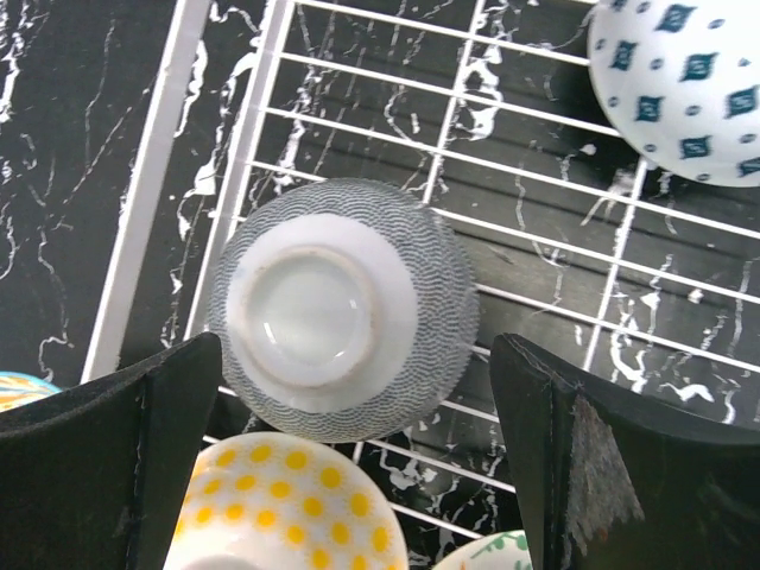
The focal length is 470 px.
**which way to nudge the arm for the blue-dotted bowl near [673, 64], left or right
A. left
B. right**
B

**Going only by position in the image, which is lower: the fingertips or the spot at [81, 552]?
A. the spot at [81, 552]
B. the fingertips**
A

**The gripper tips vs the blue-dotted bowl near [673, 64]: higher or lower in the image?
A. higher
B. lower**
B

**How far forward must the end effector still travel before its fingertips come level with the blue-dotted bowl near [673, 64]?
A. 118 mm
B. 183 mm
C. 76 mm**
C

